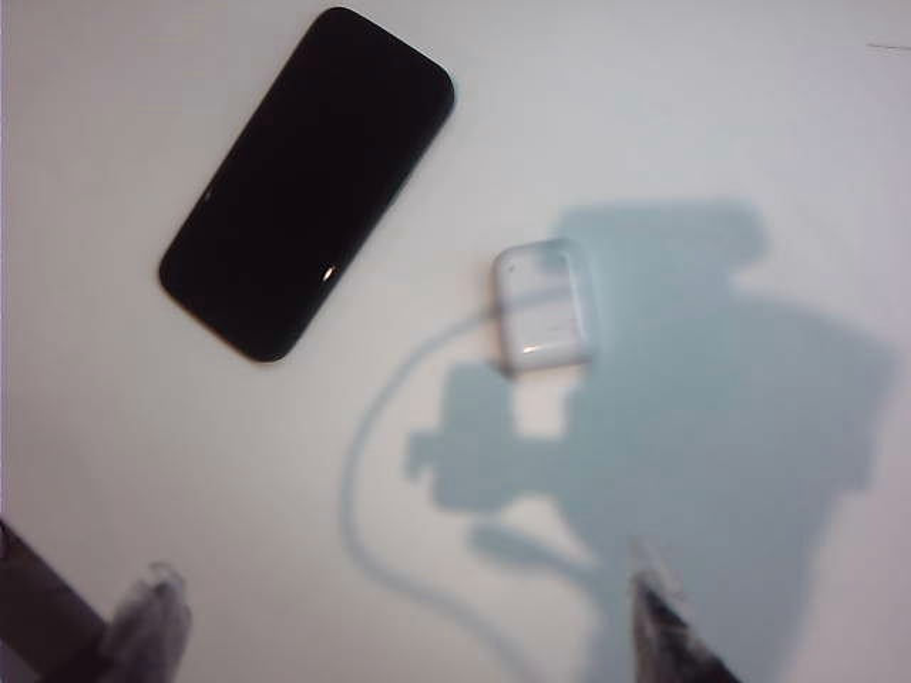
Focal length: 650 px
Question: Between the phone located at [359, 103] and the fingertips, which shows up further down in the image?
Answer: The fingertips.

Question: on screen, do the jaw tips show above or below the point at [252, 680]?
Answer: Above.

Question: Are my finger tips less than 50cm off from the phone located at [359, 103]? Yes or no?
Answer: Yes.

